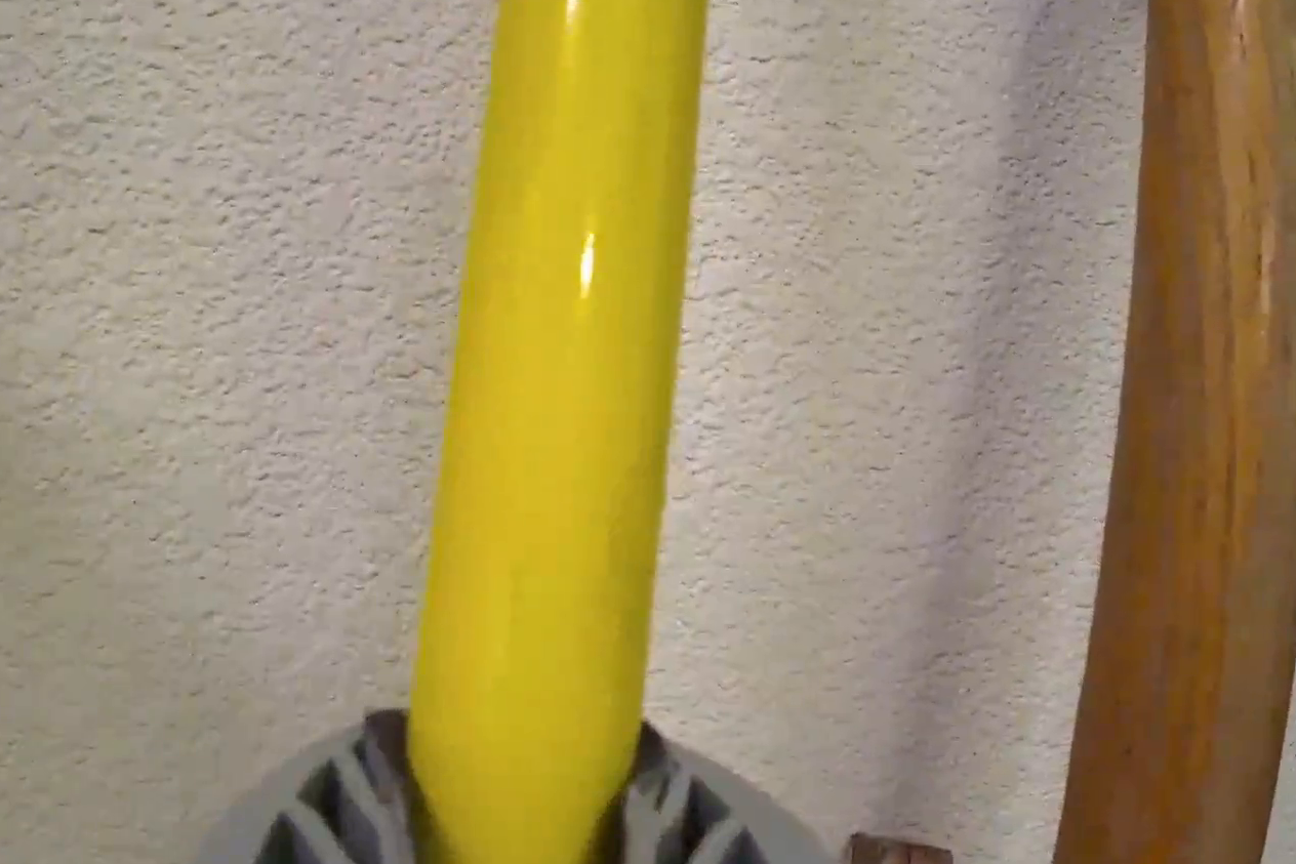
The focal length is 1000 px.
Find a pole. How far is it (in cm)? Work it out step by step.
Pixel: (573, 254)
Edge pixels: (454, 353), (676, 376)
Apparent span = √((676 - 454)² + (376 - 353)²) = 223 px
Actual span ≈ 2.5 cm
Distance from the camera = focal length × actual span / apparent span = 1000 × 2.5 / 223 = 11.2 cm
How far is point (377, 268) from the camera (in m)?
0.200
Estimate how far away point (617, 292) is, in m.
0.107
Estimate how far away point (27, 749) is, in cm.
19.1
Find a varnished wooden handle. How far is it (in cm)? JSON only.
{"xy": [1198, 316], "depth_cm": 15.8}
